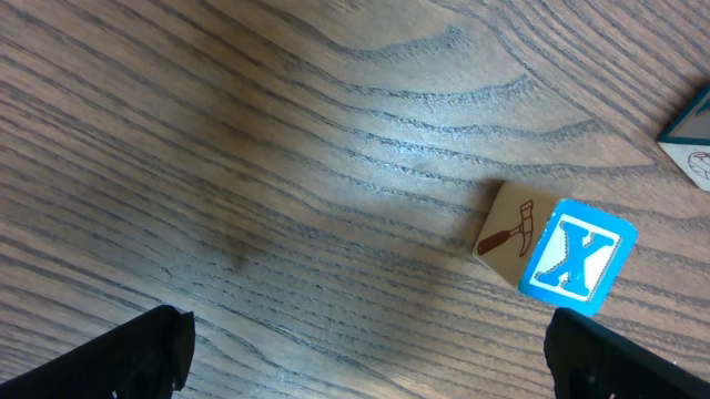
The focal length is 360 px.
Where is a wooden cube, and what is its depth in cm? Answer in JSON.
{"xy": [553, 244], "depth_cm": 10.5}
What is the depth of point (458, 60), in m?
0.121
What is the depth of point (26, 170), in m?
0.111
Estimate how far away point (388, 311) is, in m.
0.137
